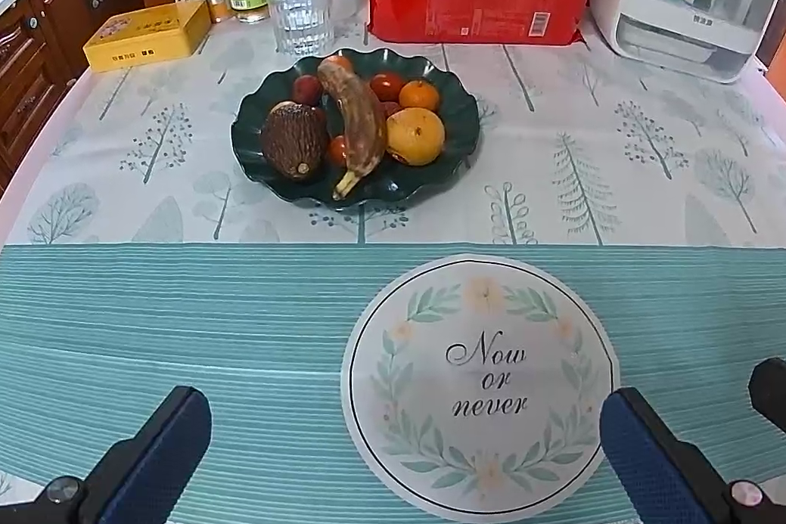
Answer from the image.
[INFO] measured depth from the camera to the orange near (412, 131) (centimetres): 39
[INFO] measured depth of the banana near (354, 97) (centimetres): 39
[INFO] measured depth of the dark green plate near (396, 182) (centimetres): 41
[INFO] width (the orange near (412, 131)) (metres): 0.05
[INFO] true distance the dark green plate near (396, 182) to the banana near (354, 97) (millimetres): 85
